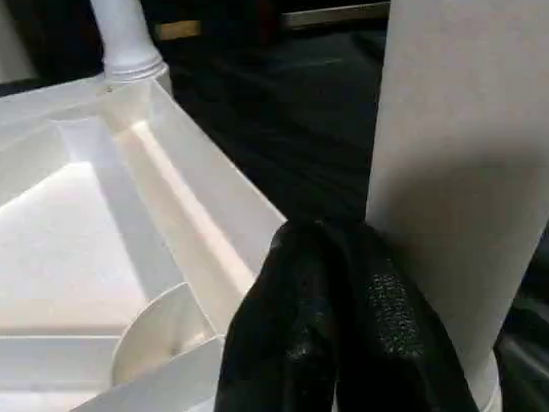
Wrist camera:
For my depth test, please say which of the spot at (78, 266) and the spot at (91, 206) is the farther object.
The spot at (91, 206) is the more distant one.

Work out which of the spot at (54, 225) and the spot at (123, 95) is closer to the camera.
Looks like the spot at (54, 225).

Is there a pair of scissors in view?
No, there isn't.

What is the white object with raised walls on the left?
It looks like a white tray divided into compartments.

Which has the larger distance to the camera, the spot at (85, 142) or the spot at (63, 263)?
The spot at (85, 142) is farther.

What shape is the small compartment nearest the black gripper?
It has a curved, roughly semicircular wall.

